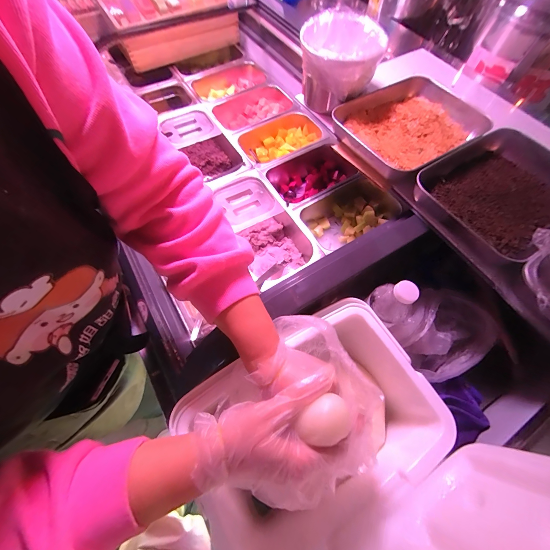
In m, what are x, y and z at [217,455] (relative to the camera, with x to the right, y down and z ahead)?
(-0.049, 0.155, 0.221)

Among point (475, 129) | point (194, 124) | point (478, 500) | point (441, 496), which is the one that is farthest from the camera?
point (194, 124)

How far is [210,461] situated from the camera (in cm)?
22.0

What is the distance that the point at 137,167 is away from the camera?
23.4 centimetres

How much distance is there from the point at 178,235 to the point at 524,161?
621 mm

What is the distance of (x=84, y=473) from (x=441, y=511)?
1.118ft

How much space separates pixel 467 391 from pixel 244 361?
1.506 ft

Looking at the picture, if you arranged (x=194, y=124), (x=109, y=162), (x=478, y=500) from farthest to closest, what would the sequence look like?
(x=194, y=124) → (x=478, y=500) → (x=109, y=162)

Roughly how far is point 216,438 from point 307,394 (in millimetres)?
90

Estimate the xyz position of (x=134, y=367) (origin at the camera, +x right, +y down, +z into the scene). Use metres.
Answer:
(-0.350, 0.229, 0.642)

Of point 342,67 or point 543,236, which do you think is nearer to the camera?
point 543,236

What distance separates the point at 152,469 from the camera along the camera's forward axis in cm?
21.7

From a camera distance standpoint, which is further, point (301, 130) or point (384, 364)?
point (301, 130)

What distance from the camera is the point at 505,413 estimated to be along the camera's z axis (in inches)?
17.52

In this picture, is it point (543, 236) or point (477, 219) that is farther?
point (477, 219)

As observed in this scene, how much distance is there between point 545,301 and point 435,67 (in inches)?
27.78

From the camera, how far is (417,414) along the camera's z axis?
36.9 cm

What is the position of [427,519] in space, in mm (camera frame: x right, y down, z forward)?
(156, 249, 263)

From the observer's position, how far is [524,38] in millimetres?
644

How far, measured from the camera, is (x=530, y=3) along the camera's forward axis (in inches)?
22.69

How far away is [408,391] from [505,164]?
1.496ft

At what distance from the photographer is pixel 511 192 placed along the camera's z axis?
17.34 inches

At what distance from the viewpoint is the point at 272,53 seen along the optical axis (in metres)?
0.816
